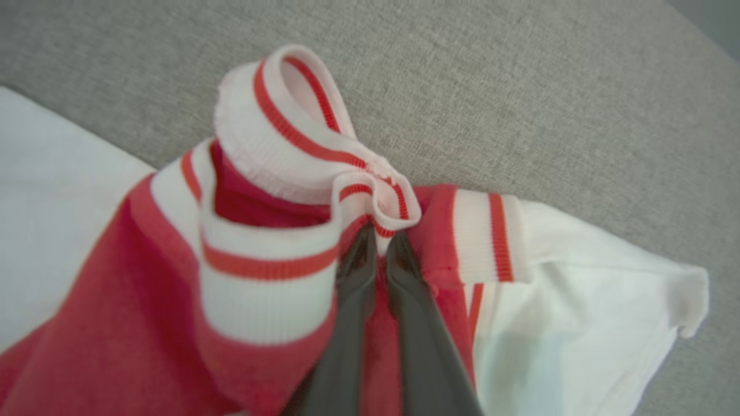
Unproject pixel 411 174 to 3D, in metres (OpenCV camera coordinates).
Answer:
(0.014, -0.011, 0.096)

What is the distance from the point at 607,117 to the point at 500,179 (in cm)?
5.3

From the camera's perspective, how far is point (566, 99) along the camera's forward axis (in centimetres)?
10.6

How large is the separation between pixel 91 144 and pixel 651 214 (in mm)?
203

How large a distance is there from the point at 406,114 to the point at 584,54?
0.251ft

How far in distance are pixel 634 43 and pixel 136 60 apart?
0.595 ft

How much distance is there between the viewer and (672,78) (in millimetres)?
115

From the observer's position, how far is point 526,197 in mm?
104

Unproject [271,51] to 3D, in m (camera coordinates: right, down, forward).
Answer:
(-0.030, -0.048, 0.088)

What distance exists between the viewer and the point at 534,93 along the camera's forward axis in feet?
0.338

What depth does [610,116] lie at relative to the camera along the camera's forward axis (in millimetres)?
109

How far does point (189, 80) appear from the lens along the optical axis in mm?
84

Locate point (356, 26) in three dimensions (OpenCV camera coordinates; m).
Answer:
(-0.004, -0.058, 0.092)

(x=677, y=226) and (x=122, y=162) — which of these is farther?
(x=677, y=226)

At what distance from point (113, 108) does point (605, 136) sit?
0.557ft

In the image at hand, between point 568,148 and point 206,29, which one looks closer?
point 206,29

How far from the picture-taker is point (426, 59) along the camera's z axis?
9.6cm

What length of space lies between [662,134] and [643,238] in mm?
44

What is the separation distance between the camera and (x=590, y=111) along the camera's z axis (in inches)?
4.24

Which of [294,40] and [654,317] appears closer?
[294,40]

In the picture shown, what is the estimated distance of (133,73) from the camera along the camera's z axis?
3.21 inches
